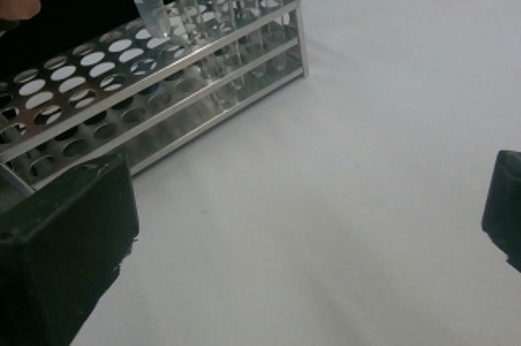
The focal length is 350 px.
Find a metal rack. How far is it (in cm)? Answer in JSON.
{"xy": [117, 97], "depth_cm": 23.2}
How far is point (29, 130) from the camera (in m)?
0.21
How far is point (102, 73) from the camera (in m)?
0.25
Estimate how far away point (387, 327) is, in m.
0.18
